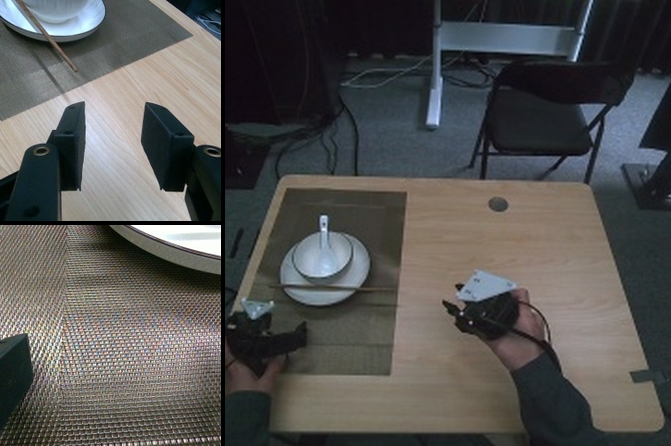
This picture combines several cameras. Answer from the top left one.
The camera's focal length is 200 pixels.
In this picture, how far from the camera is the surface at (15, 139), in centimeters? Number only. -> 21.0
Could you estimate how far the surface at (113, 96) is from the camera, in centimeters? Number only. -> 28.1
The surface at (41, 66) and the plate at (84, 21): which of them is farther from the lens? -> plate at (84, 21)
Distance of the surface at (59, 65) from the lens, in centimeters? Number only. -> 28.5
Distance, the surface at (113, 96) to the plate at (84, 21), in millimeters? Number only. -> 150
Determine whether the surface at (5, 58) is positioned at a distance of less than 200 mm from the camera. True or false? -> false
